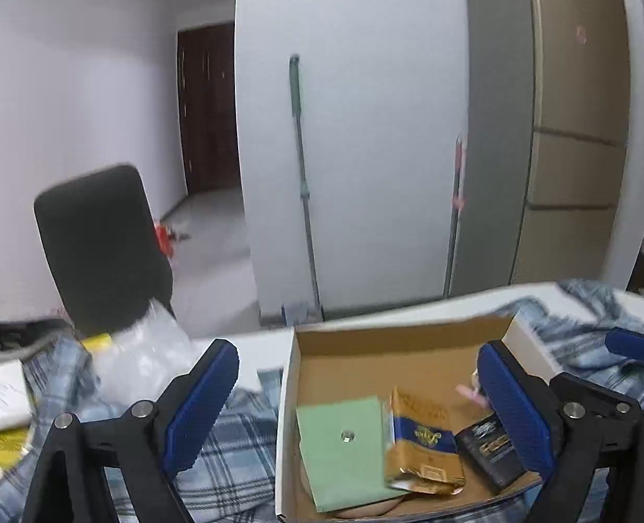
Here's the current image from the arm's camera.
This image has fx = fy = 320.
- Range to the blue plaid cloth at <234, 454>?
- 0.207 m
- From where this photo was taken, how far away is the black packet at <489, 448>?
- 0.188 m
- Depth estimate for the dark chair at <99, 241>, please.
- 0.732 m
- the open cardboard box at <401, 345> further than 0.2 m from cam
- yes
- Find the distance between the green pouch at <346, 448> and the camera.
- 0.202 m
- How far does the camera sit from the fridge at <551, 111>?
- 0.694 m
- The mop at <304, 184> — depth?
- 1.219 m
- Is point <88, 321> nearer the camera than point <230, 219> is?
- yes
